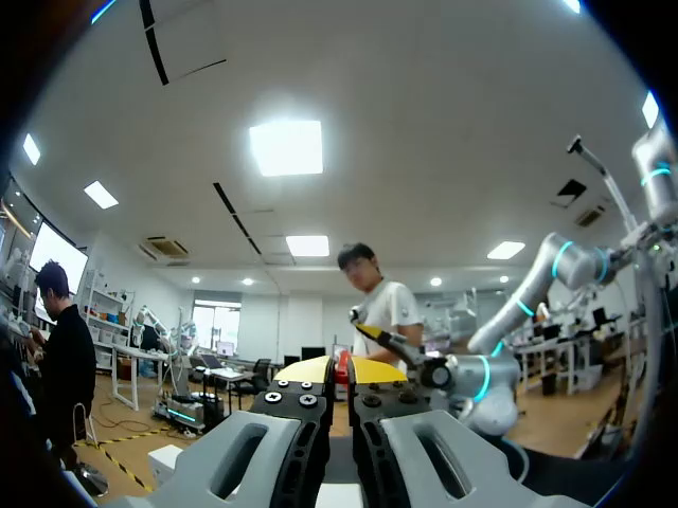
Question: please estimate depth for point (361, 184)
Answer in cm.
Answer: 221 cm

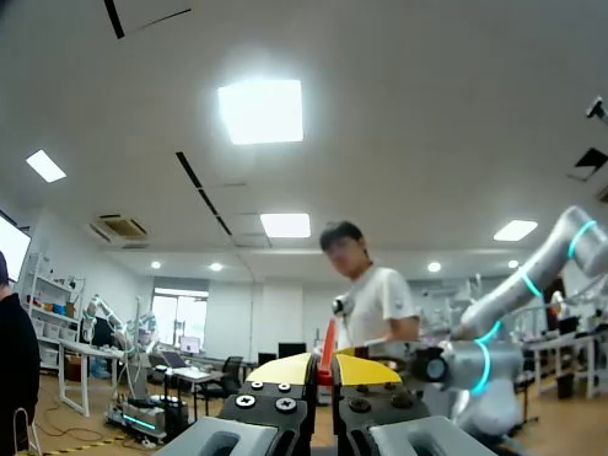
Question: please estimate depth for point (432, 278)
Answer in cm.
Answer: 496 cm

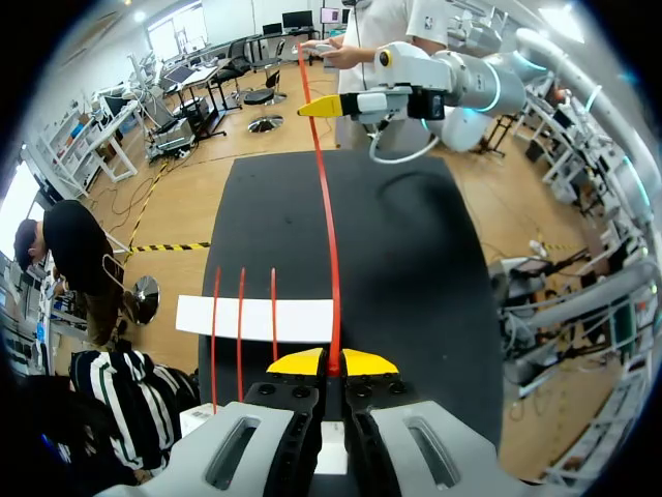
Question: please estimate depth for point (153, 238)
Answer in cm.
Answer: 135 cm

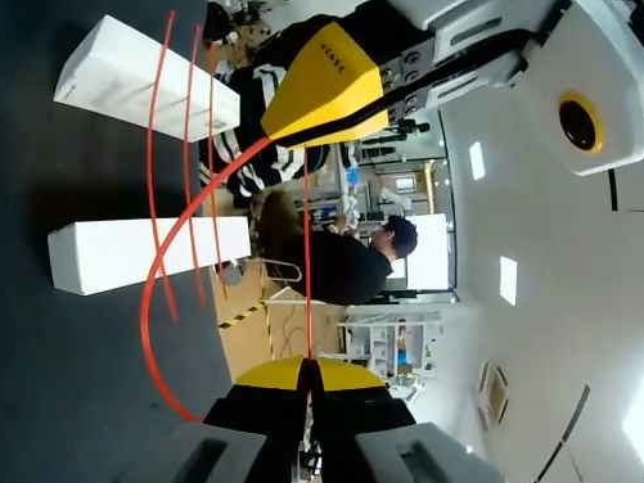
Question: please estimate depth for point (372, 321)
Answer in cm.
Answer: 450 cm

